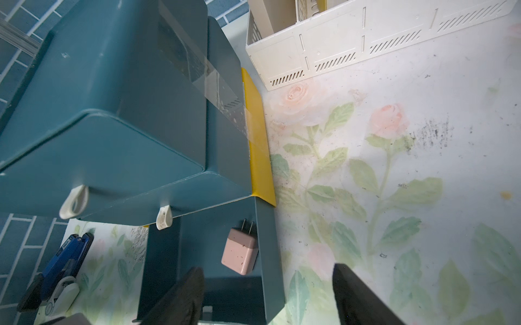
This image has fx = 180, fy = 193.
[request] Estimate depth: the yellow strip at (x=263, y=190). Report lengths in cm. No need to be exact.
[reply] About 23cm from the camera.
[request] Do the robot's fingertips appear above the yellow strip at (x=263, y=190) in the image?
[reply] No.
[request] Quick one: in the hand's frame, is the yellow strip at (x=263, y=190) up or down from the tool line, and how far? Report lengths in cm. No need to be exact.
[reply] Move the gripper 4cm down.
